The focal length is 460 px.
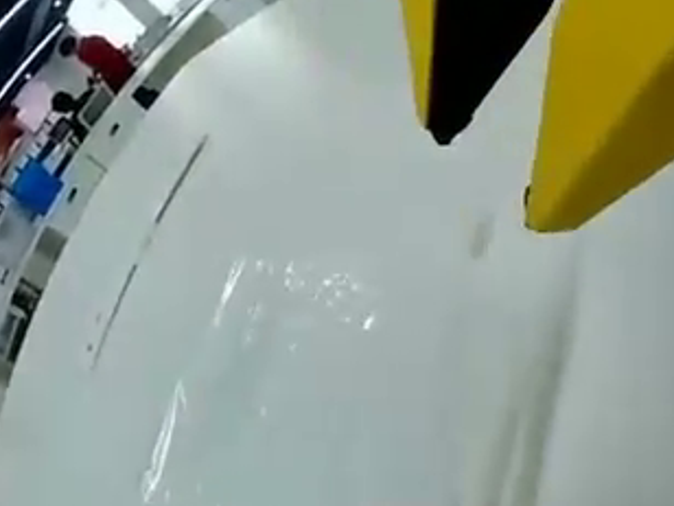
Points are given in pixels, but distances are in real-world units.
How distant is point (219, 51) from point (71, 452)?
0.801 m

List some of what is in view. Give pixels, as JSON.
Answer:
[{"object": "clear plastic zip bag", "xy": [259, 410]}]

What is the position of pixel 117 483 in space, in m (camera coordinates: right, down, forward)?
(-0.178, 0.163, 0.293)

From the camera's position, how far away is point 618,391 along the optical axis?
123mm

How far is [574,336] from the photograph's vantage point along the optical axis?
14.4 cm

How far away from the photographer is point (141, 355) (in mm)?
354

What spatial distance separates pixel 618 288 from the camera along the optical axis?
0.142 m

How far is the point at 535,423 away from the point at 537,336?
3.3cm

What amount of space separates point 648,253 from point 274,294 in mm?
199

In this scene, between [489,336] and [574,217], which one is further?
[489,336]

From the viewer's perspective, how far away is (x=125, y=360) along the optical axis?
37.3 cm

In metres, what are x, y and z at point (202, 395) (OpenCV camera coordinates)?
(-0.086, 0.084, 0.267)

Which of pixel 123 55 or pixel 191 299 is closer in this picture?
pixel 191 299

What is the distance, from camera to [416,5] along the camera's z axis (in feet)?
0.240

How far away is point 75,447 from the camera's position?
1.238 feet

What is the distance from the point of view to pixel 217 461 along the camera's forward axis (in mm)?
229

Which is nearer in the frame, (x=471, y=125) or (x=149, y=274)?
(x=471, y=125)

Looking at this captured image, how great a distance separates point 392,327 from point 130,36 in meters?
6.246
